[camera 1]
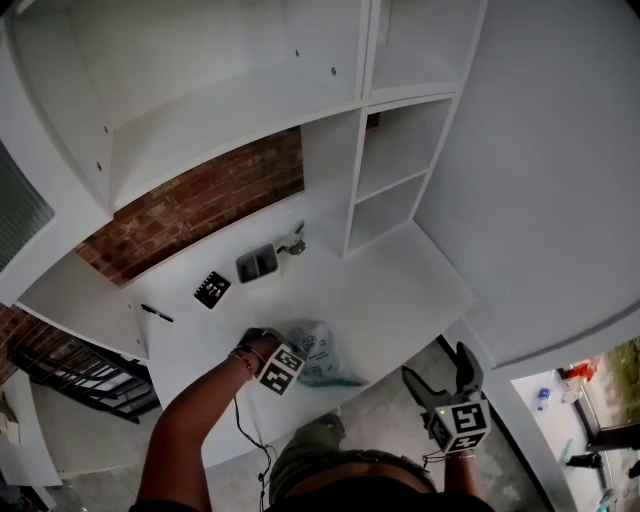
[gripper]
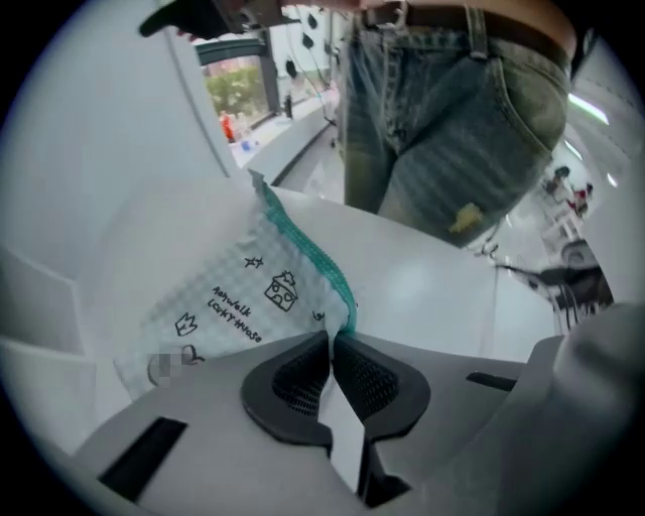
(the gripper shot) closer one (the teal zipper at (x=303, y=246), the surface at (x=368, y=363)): the surface at (x=368, y=363)
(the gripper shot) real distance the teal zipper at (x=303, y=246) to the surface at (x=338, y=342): 8 cm
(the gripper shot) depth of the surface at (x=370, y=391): 6 cm
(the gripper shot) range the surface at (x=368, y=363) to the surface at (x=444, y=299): 12 cm
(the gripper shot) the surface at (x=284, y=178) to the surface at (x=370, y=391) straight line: 149 cm
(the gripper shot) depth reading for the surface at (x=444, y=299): 13 cm
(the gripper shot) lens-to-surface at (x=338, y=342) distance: 10 cm
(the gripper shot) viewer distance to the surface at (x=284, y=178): 127 cm
